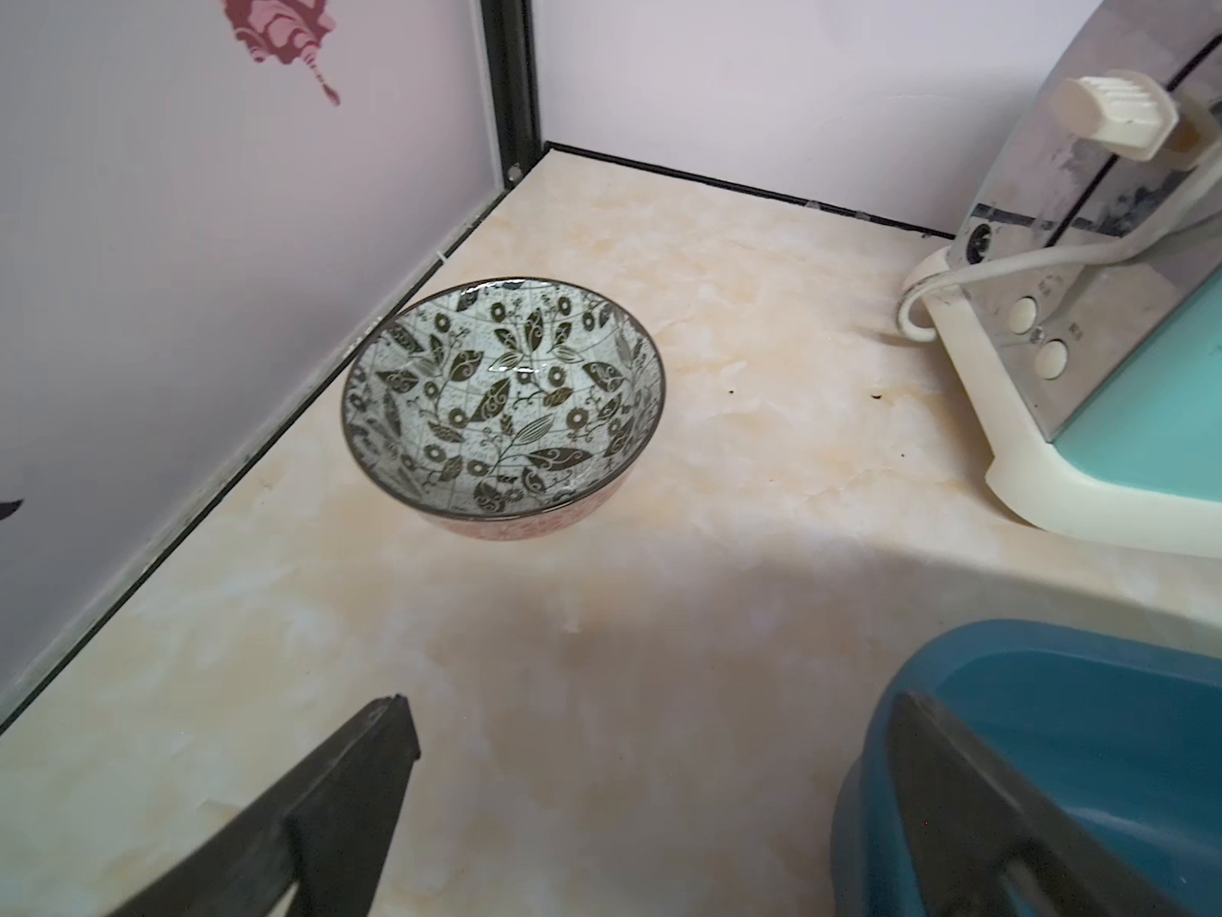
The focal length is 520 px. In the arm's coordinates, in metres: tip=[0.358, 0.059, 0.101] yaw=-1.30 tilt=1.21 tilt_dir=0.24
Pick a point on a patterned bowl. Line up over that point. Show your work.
Patterned bowl: at (503, 398)
Going straight down, the gripper lands at: (624, 812)
Error right in the picture ≈ -0.061 m
Error up in the picture ≈ 0.149 m
Picture right, in the arm's axes = (cos(yaw), sin(yaw)) = (cos(-1.30), sin(-1.30)) = (0.267, -0.964)
Picture up, in the arm's axes = (-sin(yaw), cos(yaw)) = (0.964, 0.267)
Move = error right × picture right + error up × picture up = -0.061 × (0.267, -0.964) + 0.149 × (0.964, 0.267) = (0.127, 0.099) m
New position = tip + move = (0.358, 0.059) + (0.127, 0.099) = (0.485, 0.158) m
Length of the move = √(0.127² + 0.099²) = 0.161 m
Already lined up (within 0.02 m)? 0.161 ≥ 0.02, so no
